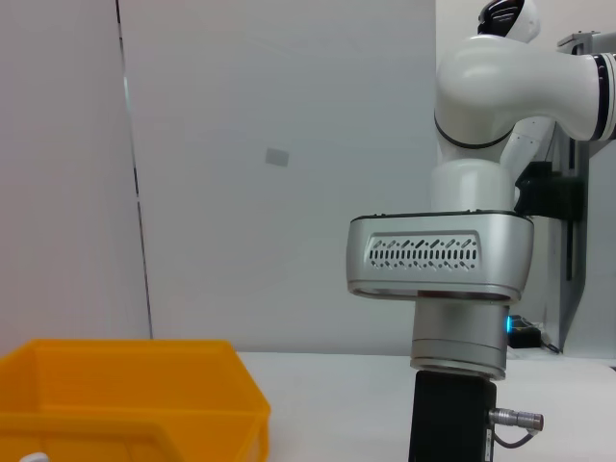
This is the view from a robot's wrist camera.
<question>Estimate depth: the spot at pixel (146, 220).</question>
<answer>Measured from the camera, the spot at pixel (146, 220) is 78.7 cm away.</answer>
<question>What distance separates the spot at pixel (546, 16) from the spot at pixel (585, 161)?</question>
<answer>Measured point to point, the spot at pixel (546, 16) and the spot at pixel (585, 161) are 77.7 cm apart.</answer>
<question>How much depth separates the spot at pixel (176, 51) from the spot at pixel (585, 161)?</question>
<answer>The range offset of the spot at pixel (585, 161) beyond the spot at pixel (176, 51) is 105.8 cm.</answer>
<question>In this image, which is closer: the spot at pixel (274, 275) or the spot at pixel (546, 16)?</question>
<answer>Of the spot at pixel (274, 275) and the spot at pixel (546, 16), the shallower in depth is the spot at pixel (274, 275).</answer>
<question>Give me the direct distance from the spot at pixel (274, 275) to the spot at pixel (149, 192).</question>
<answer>The segment joining the spot at pixel (274, 275) and the spot at pixel (149, 192) has a length of 20.0 cm.</answer>
